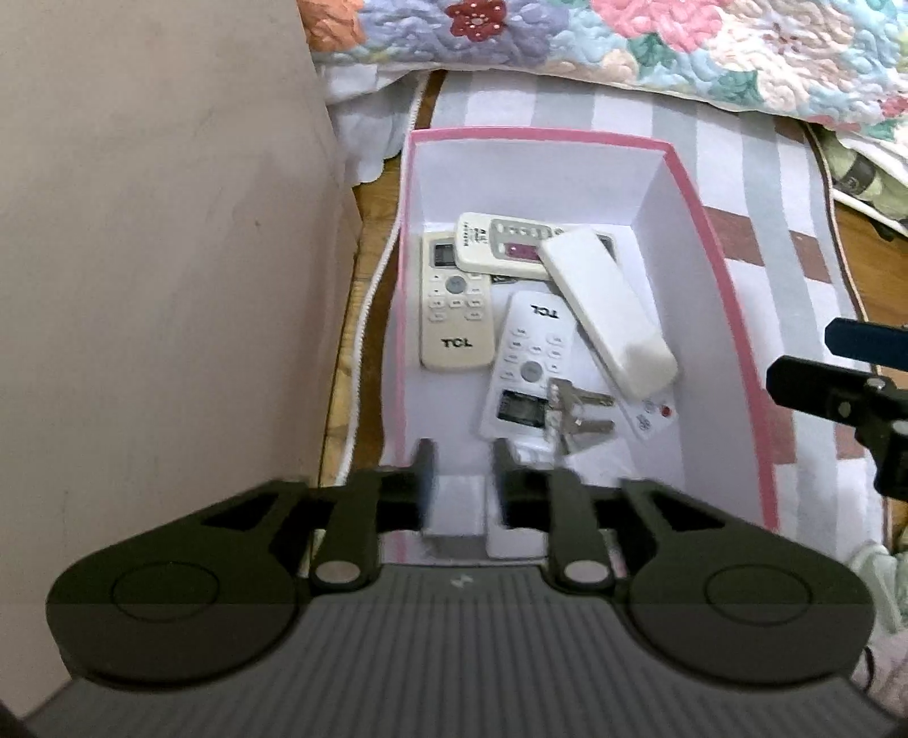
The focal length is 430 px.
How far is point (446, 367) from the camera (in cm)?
30.9
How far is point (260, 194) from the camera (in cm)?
18.3
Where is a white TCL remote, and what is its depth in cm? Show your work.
Location: (540, 326)
Endpoints: (494, 361), (564, 376)
Apparent size = √((564 − 494)² + (376 − 361)²) = 72 px
Real size ≈ 5.3 cm
Distance from the camera = focal length × real size ÷ apparent size = 430 × 5.3 ÷ 72 = 31.7 cm
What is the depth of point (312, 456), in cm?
29.2
